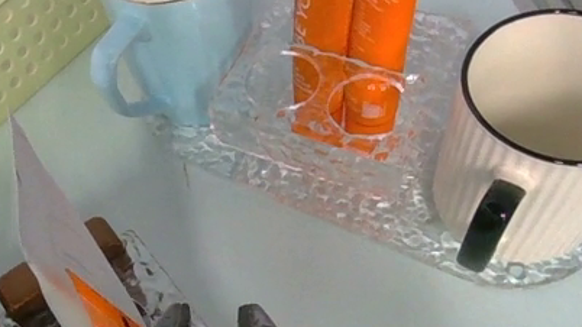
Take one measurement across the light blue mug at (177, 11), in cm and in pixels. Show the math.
Actual size ≈ 7.6 cm
Endpoints: (108, 12), (251, 10)
Size in pixels = √((251 − 108)² + (12 − 10)²) = 143 px
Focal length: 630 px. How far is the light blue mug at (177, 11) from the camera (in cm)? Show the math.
Distance = focal length × actual size / size in pixels = 630 × 7.6 / 143 = 33.5 cm
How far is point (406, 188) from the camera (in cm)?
34.5
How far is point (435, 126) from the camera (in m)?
0.326
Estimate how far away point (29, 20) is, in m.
0.394
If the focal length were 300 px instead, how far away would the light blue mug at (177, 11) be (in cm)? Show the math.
Distance = focal length × actual size / size in pixels = 300 × 7.6 / 143 = 15.9 cm
